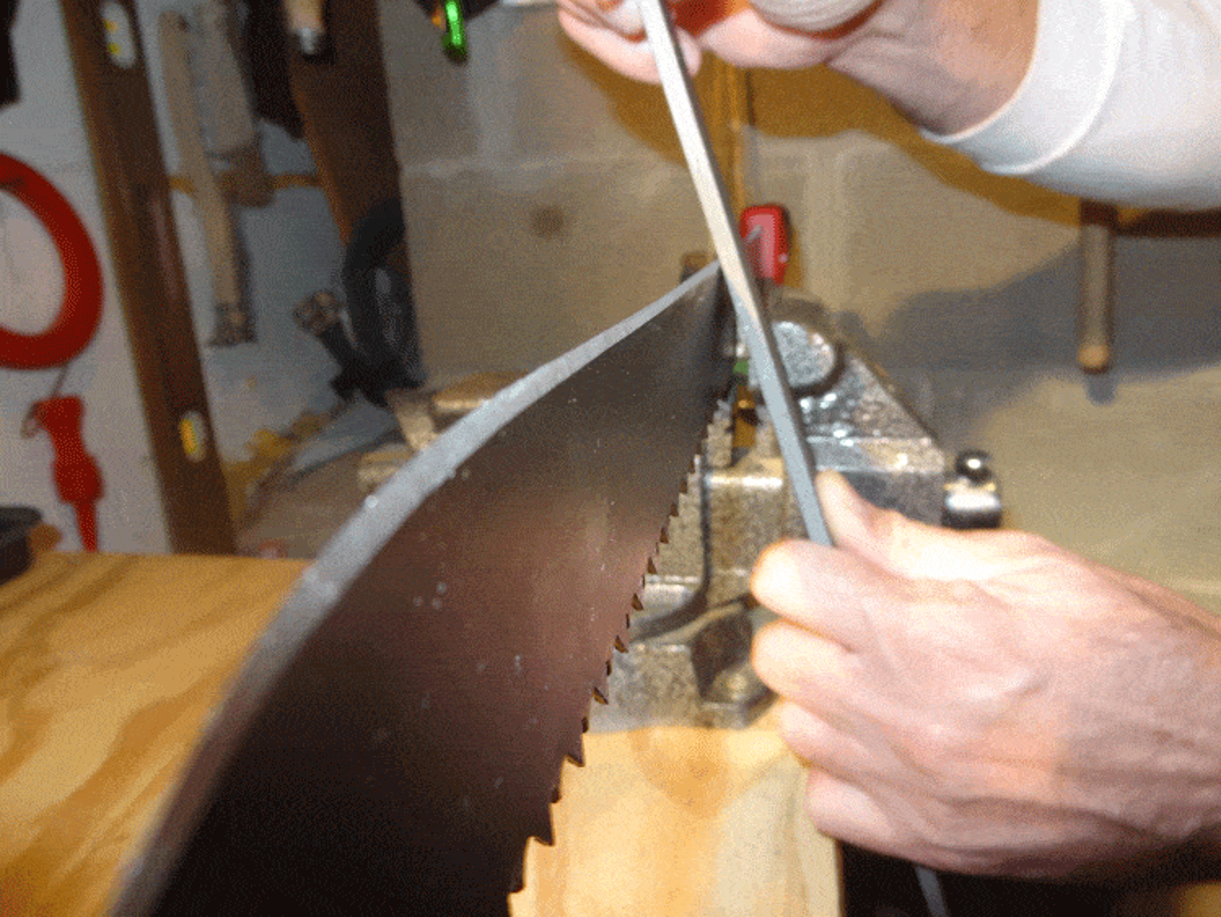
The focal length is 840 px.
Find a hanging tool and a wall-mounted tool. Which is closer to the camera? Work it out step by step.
Hanging tool: at (72, 461), depth ≈ 72.6 cm
Wall-mounted tool: at (204, 186), depth ≈ 89.9 cm
Depths: 72.6 < 89.9
Closer: hanging tool
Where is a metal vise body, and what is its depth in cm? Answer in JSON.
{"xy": [764, 513], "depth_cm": 40.2}
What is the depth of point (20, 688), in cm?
39.9
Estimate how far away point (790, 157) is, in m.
0.726
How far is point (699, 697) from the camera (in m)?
0.385
